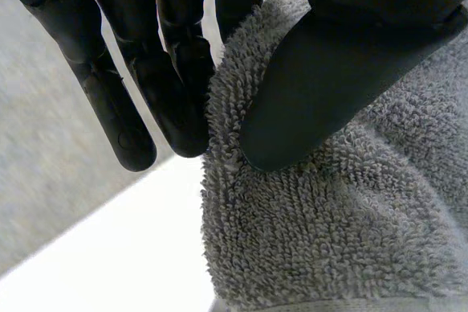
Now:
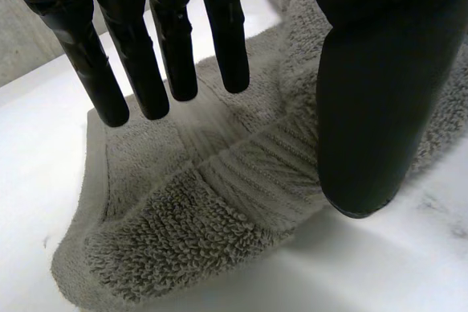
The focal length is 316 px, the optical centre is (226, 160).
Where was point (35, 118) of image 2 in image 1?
[170, 238]
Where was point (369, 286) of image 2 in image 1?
out of view
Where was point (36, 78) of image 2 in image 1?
[149, 189]
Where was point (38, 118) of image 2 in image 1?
[173, 239]
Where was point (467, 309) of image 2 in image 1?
out of view
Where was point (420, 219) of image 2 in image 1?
out of view
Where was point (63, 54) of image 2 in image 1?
[164, 162]
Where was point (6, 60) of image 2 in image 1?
[124, 173]
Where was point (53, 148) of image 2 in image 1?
[200, 274]
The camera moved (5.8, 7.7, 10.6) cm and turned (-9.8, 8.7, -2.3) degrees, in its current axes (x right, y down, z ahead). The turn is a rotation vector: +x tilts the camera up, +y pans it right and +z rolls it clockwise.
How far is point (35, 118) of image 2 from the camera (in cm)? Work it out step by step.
Same point in image 1: (170, 238)
Lens distortion: small
With the camera's turn undone = (170, 238) rotated by (9.8, -8.7, 2.3) degrees = (119, 181)
Shift in x = 119 - 35 = 84 px
Pixels from centre = 119 - 226 = -107 px
Depth = (focal length * move right - pixels from centre * move ahead) / shift = (316 * 5.8 - (-107) * 10.6) / 84 = (1832.8 - (-1134.2)) / 84 = 2967 / 84 = 35.3 cm
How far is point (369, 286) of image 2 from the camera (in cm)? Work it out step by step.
Same point in image 1: out of view, so can't triangulate
Depth ~ 10.9 cm
